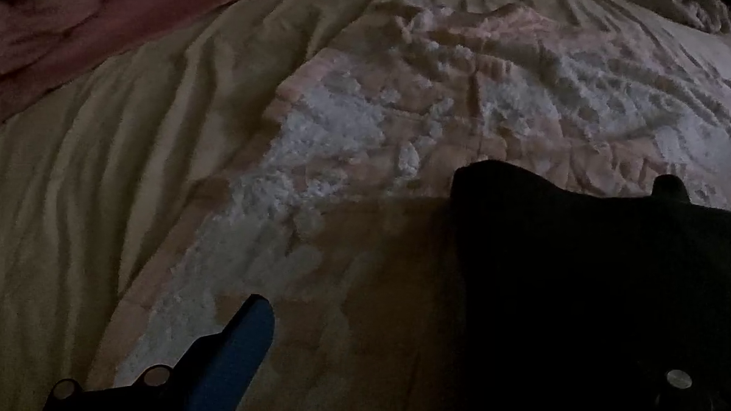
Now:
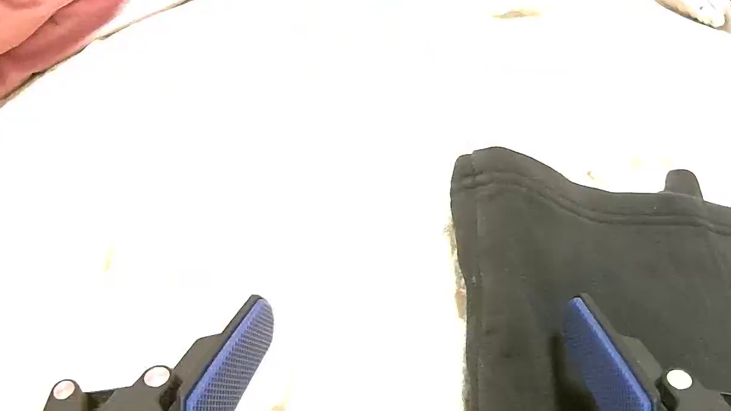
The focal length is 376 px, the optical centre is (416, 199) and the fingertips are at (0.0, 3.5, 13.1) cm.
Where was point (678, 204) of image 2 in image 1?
[662, 209]
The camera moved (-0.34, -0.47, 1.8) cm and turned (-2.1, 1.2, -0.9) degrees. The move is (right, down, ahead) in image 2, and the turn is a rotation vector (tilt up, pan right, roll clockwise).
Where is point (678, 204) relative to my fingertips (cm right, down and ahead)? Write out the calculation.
In image 1: (662, 209)
Lens distortion: too large to triangulate
Depth by eye ≈ 17.6 cm
Right of the camera ≈ 14.9 cm
Down from the camera ≈ 0.3 cm
Offset = (right, down, depth) − fingertips = (14.9, 0.3, 17.6) − (0.0, 3.5, 13.1) = (14.9, -3.2, 4.5) cm
Between the fingers? no
